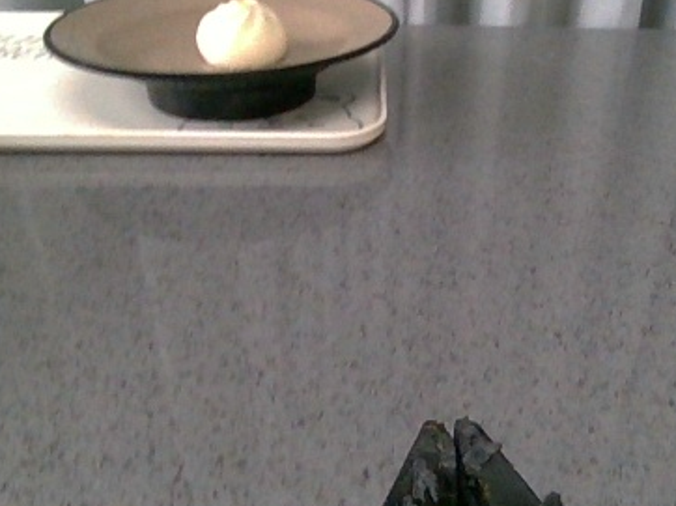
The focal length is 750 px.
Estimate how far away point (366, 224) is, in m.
0.36
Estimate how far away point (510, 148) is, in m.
0.45
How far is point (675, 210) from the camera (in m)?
0.38
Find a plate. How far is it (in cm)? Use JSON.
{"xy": [133, 32], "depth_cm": 52.2}
